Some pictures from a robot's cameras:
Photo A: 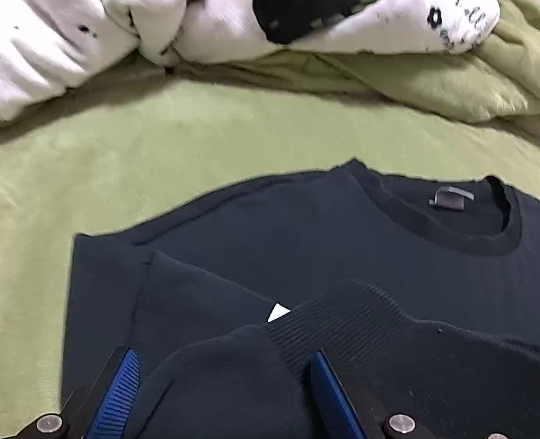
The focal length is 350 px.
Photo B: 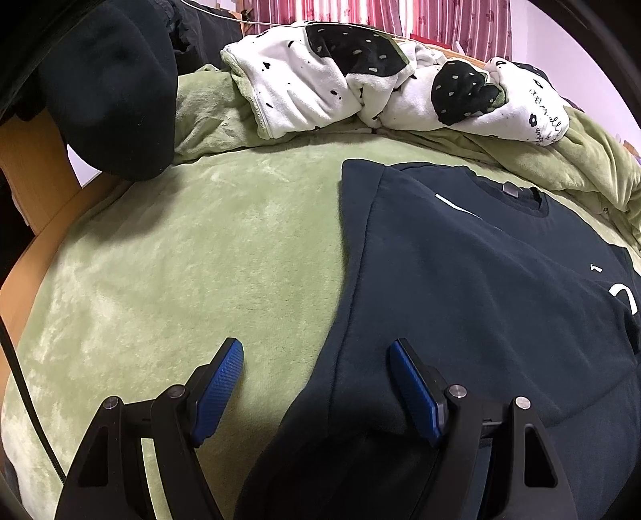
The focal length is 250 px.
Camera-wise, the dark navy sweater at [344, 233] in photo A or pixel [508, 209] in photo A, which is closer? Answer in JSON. {"value": "dark navy sweater at [344, 233] in photo A"}
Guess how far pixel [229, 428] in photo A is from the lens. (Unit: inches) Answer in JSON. {"value_in": 3.8}
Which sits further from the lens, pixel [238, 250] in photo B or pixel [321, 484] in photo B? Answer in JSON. {"value": "pixel [238, 250] in photo B"}
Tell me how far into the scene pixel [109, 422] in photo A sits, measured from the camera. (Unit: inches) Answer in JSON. {"value_in": 3.0}
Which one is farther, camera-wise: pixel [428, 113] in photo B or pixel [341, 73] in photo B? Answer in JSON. {"value": "pixel [428, 113] in photo B"}
